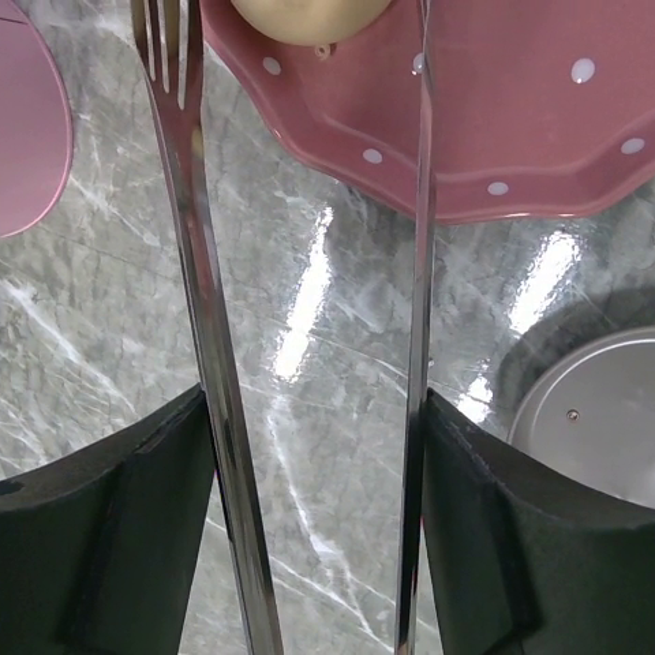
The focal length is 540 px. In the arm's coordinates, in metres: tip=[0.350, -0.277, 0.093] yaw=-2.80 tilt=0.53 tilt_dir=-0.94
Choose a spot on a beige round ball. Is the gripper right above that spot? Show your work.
Beige round ball: pixel (289, 21)
Spot straight below the gripper: (357, 305)
Error right in the image ≈ -0.018 m
Error up in the image ≈ 0.100 m
Image right, in the arm's axes = (cos(yaw), sin(yaw)) = (cos(-2.80), sin(-2.80)) = (-0.942, -0.335)
Image up, in the arm's axes = (-sin(yaw), cos(yaw)) = (0.335, -0.942)
Move = error right * image right + error up * image up = -0.018 * (-0.942, -0.335) + 0.100 * (0.335, -0.942) = (0.050, -0.088) m
Goal = tip + move = (0.350, -0.277) + (0.050, -0.088) = (0.400, -0.365) m
Length of the move = sqrt(0.050^2 + (-0.088)^2) = 0.101 m
Lined up (within 0.02 m)? 0.101 >= 0.02, so no
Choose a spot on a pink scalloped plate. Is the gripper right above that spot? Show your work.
Pink scalloped plate: pixel (568, 101)
Spot straight below the gripper: (357, 305)
Error right in the image ≈ 0.069 m
Error up in the image ≈ 0.078 m
Image right, in the arm's axes = (cos(yaw), sin(yaw)) = (cos(-2.80), sin(-2.80)) = (-0.942, -0.335)
Image up, in the arm's axes = (-sin(yaw), cos(yaw)) = (0.335, -0.942)
Move = error right * image right + error up * image up = 0.069 * (-0.942, -0.335) + 0.078 * (0.335, -0.942) = (-0.039, -0.097) m
Goal = tip + move = (0.350, -0.277) + (-0.039, -0.097) = (0.311, -0.374) m
Length of the move = sqrt((-0.039)^2 + (-0.097)^2) = 0.105 m
Lined up (within 0.02 m)? 0.105 >= 0.02, so no
